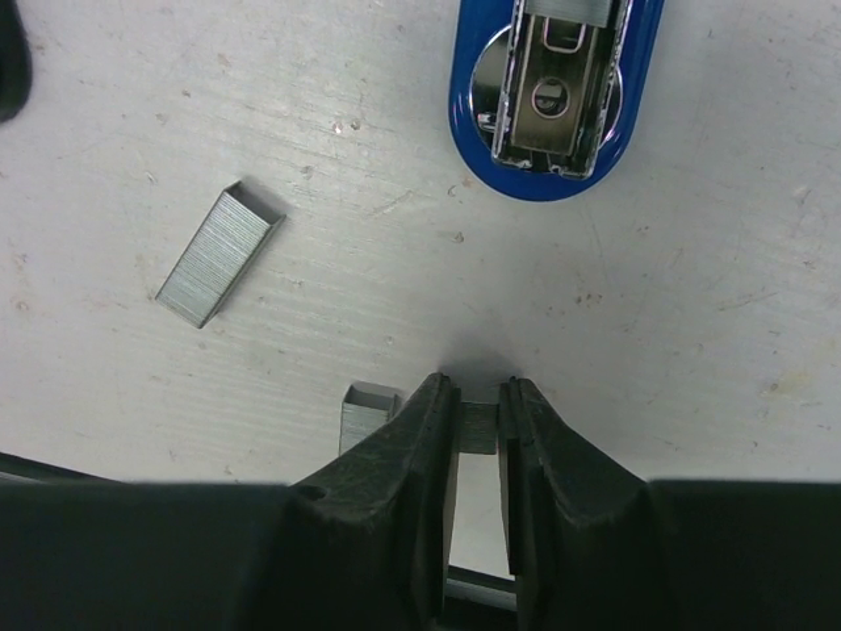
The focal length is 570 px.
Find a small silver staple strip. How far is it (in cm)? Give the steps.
Location: (237, 229)
Edges: (194, 238), (242, 273)
Apparent span = √((242 - 194)² + (273 - 238)²) = 59 px
Real span ≈ 1.3 cm
Depth = focal length · real span / apparent span = 570 · 1.3 / 59 = 12.6 cm
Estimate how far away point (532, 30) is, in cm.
8.1
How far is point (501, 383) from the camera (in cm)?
15.0
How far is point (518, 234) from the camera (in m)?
0.13
